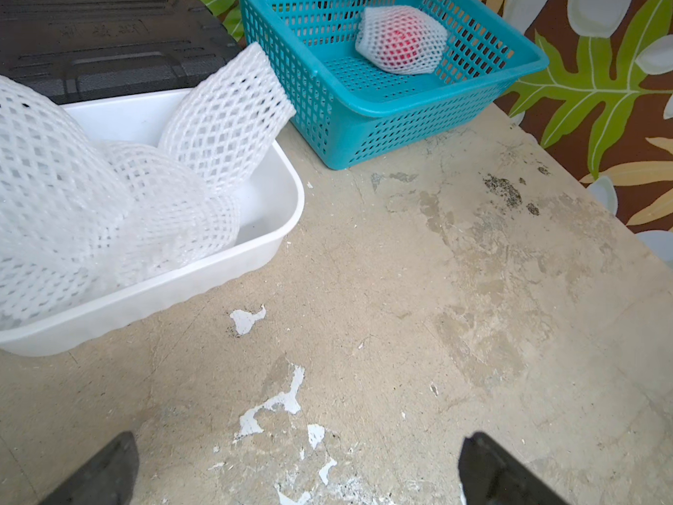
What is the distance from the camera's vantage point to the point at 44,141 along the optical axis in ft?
0.57

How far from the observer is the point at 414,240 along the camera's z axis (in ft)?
1.22

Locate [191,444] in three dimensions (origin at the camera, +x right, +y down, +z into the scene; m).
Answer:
(-0.098, 0.121, 0.208)

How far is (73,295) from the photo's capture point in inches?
7.21

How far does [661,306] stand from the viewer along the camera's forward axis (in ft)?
1.48

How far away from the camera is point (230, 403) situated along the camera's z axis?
0.750ft

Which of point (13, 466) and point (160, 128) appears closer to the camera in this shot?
point (13, 466)

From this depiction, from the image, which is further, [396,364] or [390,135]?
[390,135]

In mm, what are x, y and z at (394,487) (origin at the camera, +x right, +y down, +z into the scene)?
(41, 159, 239)

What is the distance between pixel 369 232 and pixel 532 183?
0.29m

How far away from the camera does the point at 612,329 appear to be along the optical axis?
400 millimetres

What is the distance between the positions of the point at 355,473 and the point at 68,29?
421 mm

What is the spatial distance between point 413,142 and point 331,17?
0.747 feet

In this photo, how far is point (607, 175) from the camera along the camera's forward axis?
0.58 metres

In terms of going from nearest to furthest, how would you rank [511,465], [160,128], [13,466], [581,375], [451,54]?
[511,465]
[13,466]
[160,128]
[581,375]
[451,54]

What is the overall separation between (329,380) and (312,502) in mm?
77

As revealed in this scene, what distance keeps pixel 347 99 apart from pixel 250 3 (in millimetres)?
174

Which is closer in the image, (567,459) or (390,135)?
(567,459)

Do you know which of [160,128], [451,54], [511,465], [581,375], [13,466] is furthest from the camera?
[451,54]

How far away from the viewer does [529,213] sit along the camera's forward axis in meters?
0.47

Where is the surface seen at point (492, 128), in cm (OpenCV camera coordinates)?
(23.9, -18.0, 55.3)

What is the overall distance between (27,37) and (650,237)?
0.81 metres

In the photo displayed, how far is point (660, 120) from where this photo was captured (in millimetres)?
514
